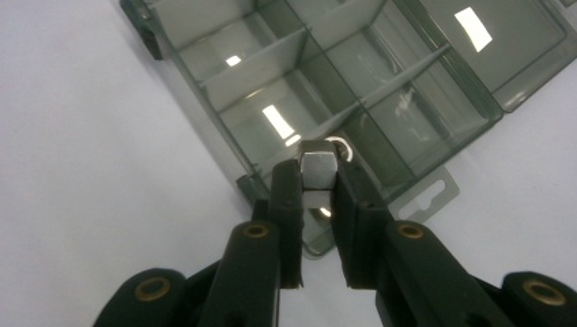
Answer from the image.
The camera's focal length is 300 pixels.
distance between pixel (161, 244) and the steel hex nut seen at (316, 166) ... 116 millimeters
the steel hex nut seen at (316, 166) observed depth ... 93 millimeters
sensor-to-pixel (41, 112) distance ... 170 millimeters
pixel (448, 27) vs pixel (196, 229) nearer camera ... pixel (196, 229)
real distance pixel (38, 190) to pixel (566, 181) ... 329 millimeters
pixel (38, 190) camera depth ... 162 millimeters
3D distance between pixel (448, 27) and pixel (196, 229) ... 218 millimeters
